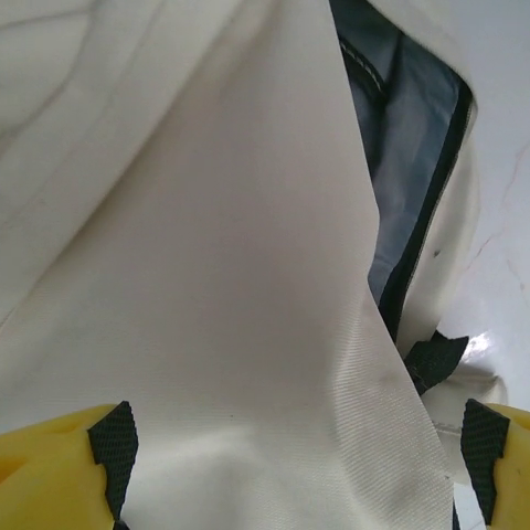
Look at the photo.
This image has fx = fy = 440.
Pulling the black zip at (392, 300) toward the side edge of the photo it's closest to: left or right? right
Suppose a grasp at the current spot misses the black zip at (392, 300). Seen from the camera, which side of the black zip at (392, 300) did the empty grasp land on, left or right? left
